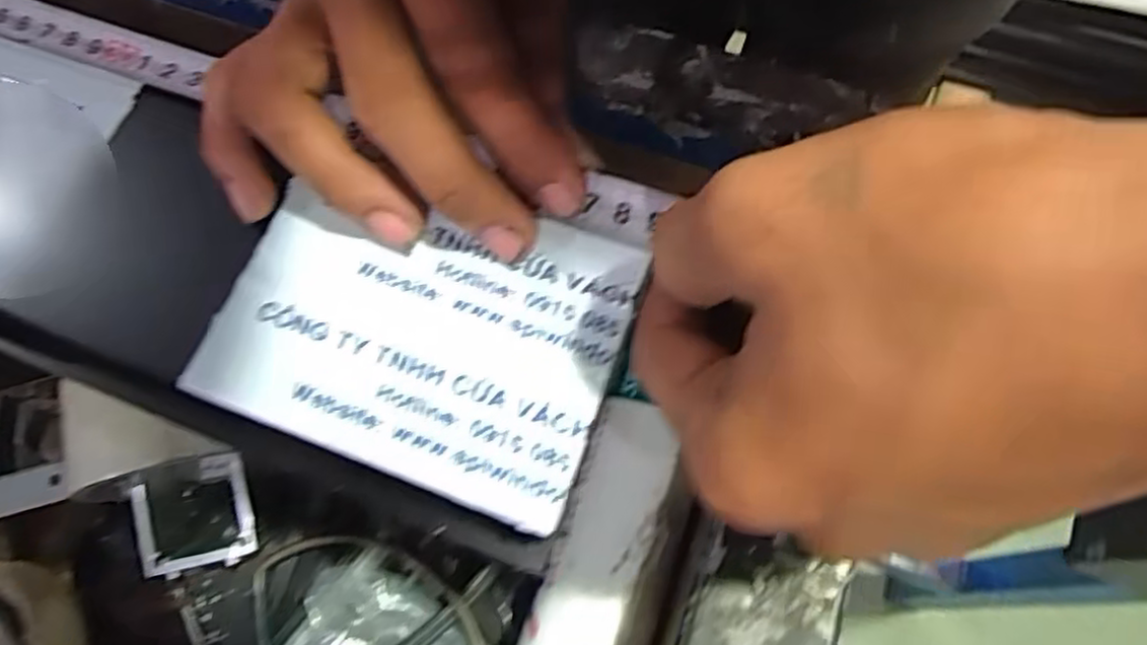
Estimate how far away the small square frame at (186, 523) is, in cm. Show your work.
Edge pixels: (133, 526), (250, 501)
Actual span ≈ 4.9 cm
Span in the image = √((250 − 133)² + (526 − 501)²) = 120 px
Focal length ≈ 750 px
Depth = focal length × actual span / span in the image = 750 × 4.9 / 120 = 30.6 cm
